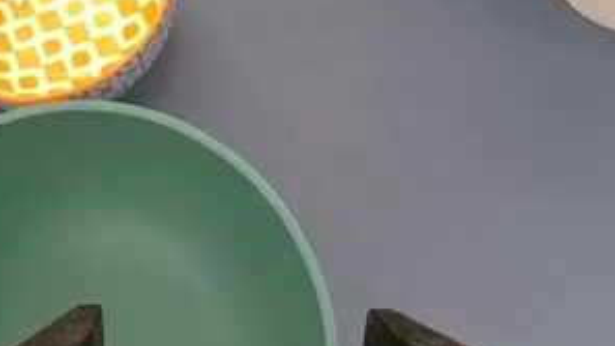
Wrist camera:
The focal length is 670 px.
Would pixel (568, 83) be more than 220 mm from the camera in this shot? yes
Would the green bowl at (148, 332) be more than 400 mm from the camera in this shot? no
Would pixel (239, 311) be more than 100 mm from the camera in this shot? yes
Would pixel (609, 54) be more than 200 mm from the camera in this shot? yes
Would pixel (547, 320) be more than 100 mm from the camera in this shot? yes
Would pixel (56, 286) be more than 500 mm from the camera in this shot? no
